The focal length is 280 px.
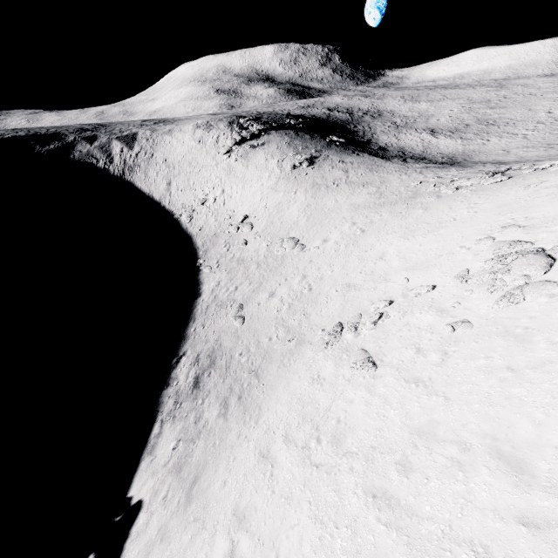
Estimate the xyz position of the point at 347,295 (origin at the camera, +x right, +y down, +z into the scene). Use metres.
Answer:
(4.71, 1.11, 19.20)

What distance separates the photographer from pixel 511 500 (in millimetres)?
5738

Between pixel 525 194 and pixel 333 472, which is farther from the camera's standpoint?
pixel 525 194

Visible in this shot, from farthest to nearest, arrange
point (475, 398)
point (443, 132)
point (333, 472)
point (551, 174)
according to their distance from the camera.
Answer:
point (443, 132) > point (551, 174) > point (333, 472) > point (475, 398)

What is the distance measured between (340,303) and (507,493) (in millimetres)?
13277

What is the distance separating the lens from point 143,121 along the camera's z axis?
71375mm

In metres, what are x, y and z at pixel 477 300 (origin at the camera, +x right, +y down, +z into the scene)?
(8.41, 0.91, 11.83)

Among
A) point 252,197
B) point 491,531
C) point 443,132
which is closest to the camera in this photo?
point 491,531

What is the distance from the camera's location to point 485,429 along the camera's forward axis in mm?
7289

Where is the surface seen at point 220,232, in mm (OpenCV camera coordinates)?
(-8246, -6536, 39094)

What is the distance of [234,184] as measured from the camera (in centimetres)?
4378

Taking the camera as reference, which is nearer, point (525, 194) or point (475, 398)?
point (475, 398)

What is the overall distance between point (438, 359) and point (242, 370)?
11.4 m

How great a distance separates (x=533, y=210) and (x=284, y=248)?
66.3ft

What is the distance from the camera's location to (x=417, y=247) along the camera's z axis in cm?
1934

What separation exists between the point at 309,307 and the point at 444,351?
10949 millimetres

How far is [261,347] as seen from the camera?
19.1m

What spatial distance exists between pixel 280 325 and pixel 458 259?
11.9 meters

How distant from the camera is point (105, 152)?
49.4m

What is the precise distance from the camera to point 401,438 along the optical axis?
340 inches

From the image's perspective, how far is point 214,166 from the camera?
4622 cm

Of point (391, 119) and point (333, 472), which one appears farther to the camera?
point (391, 119)

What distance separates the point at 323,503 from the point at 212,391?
1030 centimetres
